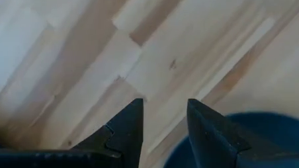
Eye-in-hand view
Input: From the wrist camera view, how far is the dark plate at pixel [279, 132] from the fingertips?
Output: 171mm
